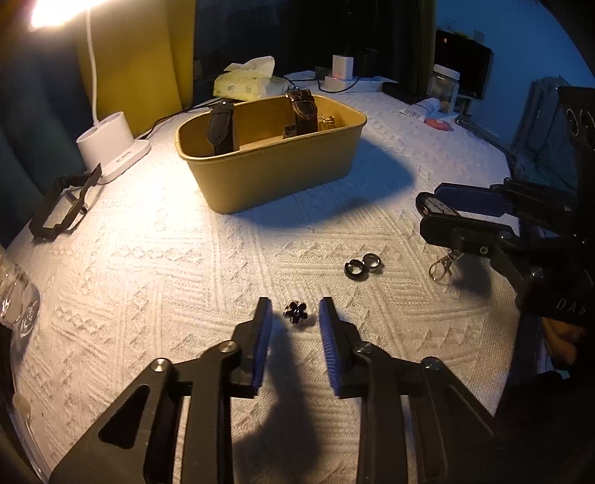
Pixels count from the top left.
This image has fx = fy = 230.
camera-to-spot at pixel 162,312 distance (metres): 0.124
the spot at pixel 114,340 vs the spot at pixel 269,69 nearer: spot at pixel 114,340
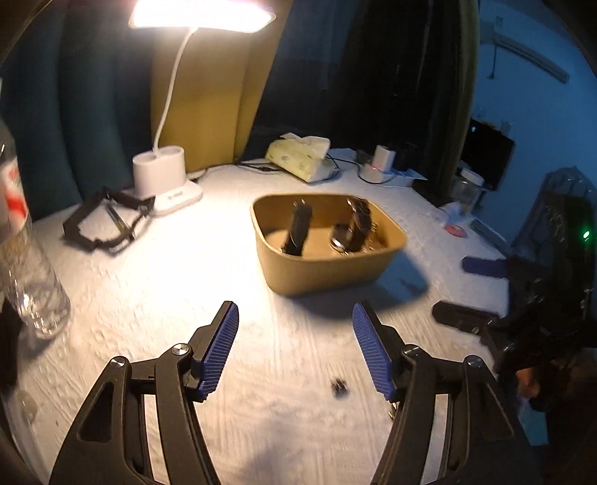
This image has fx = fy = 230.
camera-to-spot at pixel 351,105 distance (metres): 0.670
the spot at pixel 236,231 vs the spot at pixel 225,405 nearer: spot at pixel 225,405
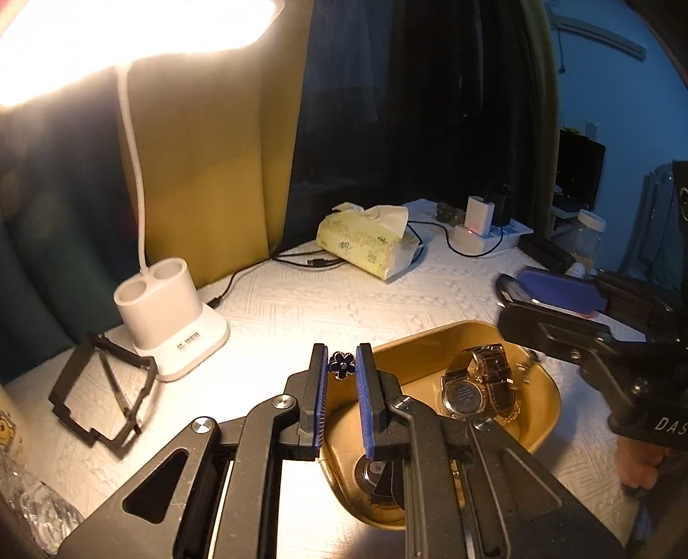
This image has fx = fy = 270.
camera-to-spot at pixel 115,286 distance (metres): 0.235
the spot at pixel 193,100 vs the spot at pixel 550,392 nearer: spot at pixel 550,392
